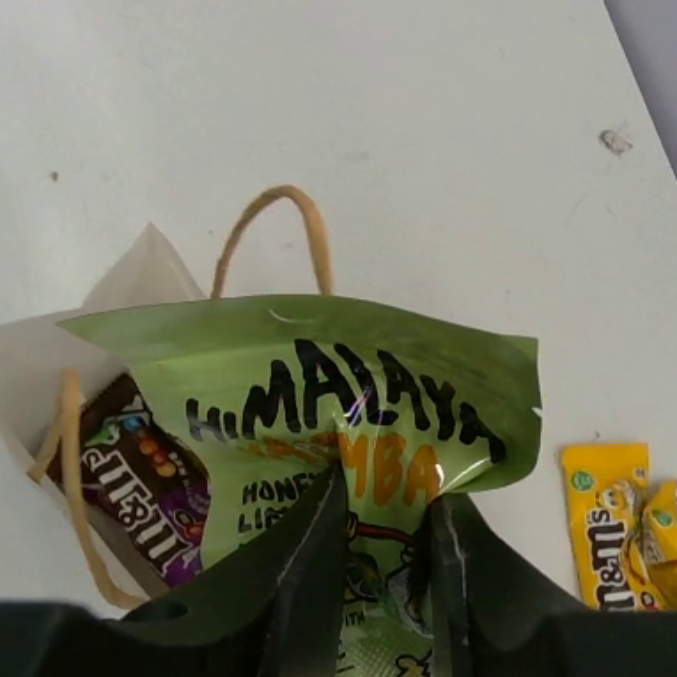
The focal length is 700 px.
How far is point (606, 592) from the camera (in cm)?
45.8
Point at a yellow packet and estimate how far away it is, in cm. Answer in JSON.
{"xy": [606, 475], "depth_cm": 48.8}
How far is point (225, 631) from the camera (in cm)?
6.3
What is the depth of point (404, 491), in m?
0.136
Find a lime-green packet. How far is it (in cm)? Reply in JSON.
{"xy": [275, 387], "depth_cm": 14.1}
